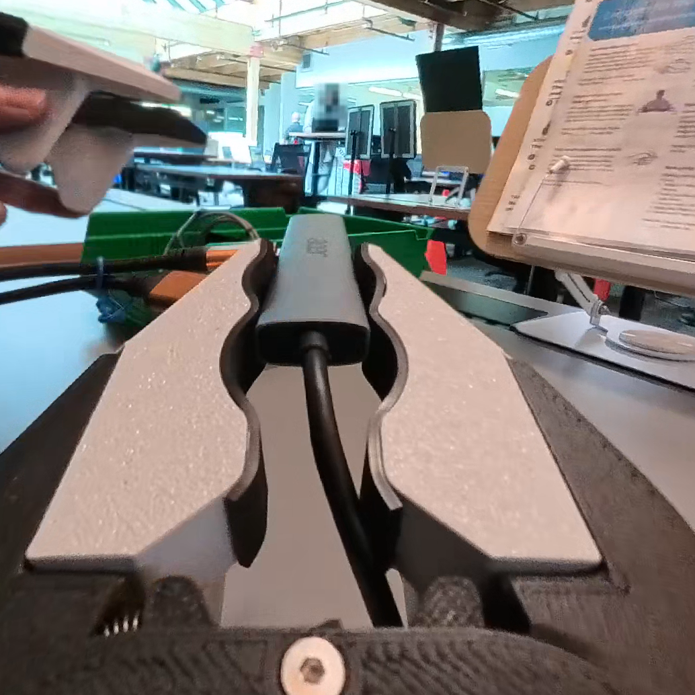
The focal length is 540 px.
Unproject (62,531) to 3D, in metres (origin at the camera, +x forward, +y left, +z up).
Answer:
(0.066, 0.035, -0.022)

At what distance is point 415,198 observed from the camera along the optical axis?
8.587 feet

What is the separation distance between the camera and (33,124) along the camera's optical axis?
0.687 ft

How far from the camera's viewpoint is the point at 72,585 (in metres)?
0.061

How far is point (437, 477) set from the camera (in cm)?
7.5

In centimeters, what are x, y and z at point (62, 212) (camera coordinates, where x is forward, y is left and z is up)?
(26.3, 14.7, 7.1)

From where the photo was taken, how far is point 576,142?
512 mm

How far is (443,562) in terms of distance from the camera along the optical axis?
0.234 feet

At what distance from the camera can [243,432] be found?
0.079m

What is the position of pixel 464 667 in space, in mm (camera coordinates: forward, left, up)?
(54, -10, -29)

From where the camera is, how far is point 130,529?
67 mm

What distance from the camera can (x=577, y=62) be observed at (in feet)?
1.750
